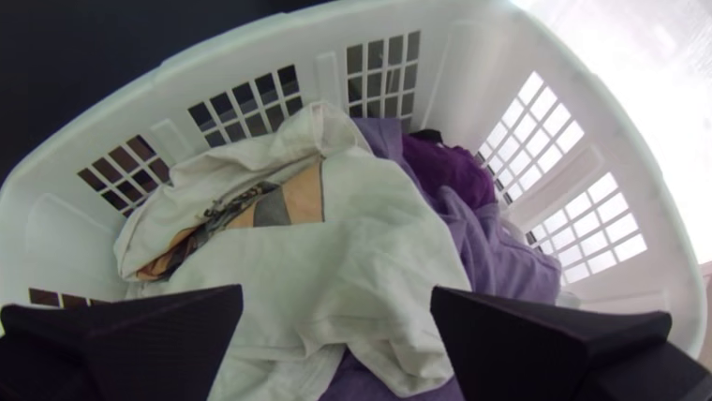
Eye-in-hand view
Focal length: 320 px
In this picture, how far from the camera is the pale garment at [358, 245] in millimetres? 217
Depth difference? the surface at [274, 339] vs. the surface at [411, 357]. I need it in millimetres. 28
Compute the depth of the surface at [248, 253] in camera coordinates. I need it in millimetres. 229
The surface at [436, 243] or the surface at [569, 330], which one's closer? surface at [569, 330]
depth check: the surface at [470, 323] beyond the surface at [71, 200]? No
